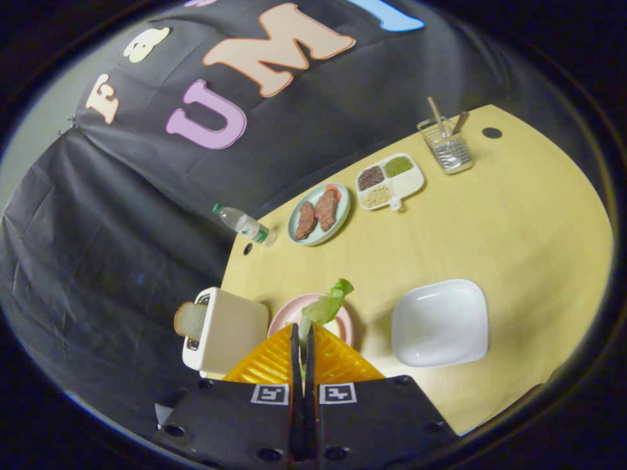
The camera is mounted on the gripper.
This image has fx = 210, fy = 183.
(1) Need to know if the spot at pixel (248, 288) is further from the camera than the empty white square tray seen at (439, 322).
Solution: yes
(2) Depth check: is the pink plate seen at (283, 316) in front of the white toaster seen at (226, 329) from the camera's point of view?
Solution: no
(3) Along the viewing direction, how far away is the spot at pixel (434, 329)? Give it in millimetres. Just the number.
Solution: 241
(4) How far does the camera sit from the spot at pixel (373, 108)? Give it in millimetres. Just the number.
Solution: 551
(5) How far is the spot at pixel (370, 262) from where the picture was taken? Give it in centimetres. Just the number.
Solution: 40.0
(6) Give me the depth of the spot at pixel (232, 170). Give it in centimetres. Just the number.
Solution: 80.2
